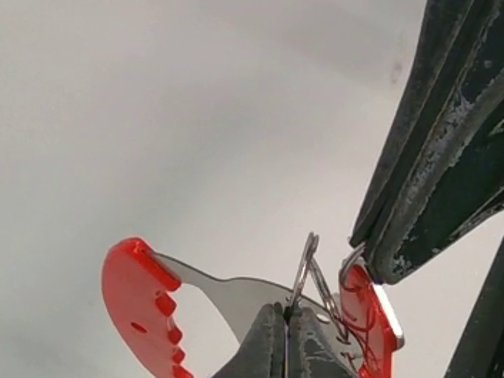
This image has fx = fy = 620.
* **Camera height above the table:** 15.2 inches.
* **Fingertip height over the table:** 9.8 inches.
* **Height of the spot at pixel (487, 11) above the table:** 12.6 inches.
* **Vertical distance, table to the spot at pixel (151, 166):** 0.0 inches.
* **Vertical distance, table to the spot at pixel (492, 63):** 12.5 inches.
